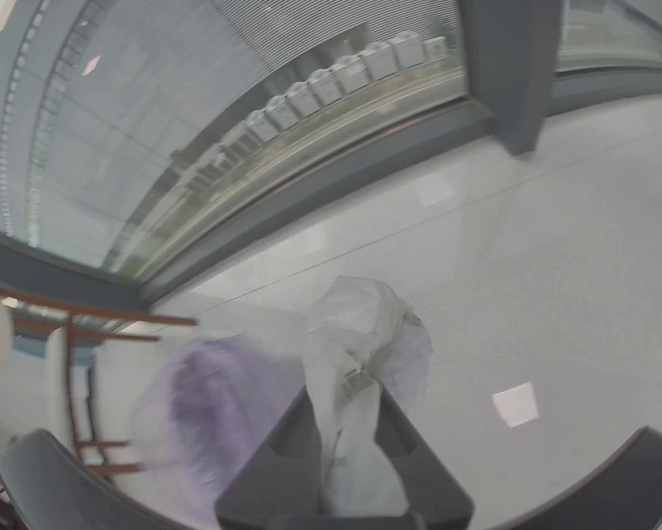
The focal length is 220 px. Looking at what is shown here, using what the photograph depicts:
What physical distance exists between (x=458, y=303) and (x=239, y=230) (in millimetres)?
548

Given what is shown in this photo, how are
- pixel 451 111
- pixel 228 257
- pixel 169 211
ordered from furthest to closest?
1. pixel 228 257
2. pixel 169 211
3. pixel 451 111

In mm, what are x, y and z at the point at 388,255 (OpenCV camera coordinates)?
(111, -19, 415)

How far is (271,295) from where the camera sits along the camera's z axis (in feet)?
1.734

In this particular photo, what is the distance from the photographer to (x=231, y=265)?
24.92 inches

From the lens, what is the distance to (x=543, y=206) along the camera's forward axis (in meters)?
0.289

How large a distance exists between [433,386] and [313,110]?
54.1 centimetres

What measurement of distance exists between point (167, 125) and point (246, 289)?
1.393 feet

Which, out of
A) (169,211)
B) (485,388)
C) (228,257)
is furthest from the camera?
(228,257)

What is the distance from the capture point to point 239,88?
0.974ft

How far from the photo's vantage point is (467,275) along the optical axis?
336 mm

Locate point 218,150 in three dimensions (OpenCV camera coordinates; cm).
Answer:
(-23.9, -23.7, 40.1)

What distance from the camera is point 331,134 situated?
1.384 ft

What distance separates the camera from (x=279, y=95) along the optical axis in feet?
1.066

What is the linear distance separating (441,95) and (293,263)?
50.2cm

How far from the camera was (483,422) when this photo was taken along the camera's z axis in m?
0.260

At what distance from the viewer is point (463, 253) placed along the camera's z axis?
347 millimetres

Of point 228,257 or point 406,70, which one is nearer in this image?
point 406,70

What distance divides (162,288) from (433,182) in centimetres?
99.9

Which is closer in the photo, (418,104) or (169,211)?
(418,104)

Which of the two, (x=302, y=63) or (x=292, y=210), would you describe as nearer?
(x=302, y=63)

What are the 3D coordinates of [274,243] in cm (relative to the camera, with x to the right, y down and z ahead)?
(-14.7, -5.6, 56.6)

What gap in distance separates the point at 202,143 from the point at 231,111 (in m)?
0.096
